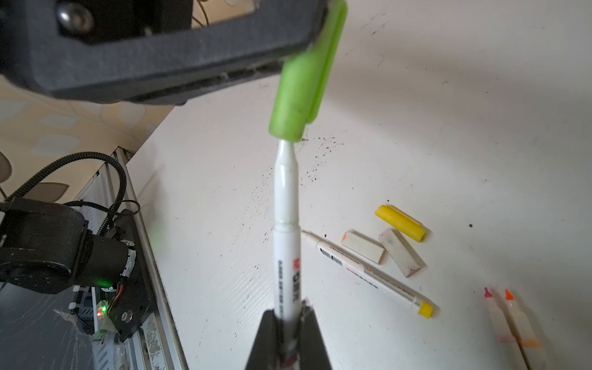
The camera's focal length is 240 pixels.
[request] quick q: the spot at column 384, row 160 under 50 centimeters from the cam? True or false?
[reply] true
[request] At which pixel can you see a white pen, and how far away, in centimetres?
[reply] column 286, row 236, 7.8 centimeters
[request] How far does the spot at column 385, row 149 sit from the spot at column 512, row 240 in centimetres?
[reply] 12.2
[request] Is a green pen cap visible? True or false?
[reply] true
